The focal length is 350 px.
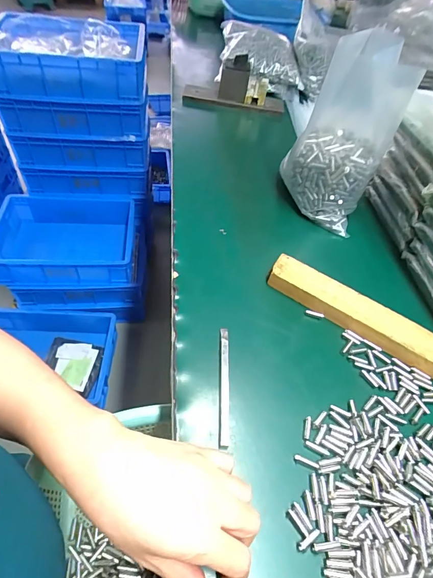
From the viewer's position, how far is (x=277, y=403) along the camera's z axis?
341mm

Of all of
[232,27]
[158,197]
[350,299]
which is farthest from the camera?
[158,197]

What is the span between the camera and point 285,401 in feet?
1.126

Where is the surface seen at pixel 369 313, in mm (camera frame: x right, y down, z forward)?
(172, 28, 395)

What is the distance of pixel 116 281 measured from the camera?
3.524 feet

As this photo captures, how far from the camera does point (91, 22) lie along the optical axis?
974mm

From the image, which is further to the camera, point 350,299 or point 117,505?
point 350,299

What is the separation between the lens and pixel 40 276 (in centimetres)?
102.7

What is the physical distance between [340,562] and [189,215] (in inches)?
16.87

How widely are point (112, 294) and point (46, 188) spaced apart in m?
0.410

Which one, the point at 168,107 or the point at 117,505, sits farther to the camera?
the point at 168,107

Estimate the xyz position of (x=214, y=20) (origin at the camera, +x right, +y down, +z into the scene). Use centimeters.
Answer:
(-0.7, -77.7, 103.0)

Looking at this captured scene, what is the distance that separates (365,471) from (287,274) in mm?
217

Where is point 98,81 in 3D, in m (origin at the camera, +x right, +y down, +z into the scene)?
(-0.306, -0.537, 0.913)

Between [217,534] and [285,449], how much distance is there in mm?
118

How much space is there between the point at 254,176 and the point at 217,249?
0.195 meters

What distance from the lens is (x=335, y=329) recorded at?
0.402 meters

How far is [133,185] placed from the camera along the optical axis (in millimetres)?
1157

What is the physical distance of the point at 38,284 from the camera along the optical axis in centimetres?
105.1

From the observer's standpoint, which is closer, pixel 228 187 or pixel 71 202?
pixel 228 187

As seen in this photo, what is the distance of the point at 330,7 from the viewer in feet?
4.298

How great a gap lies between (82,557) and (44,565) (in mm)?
225

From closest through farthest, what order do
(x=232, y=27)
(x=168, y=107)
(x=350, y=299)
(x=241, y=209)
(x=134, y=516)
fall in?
(x=134, y=516) < (x=350, y=299) < (x=241, y=209) < (x=232, y=27) < (x=168, y=107)
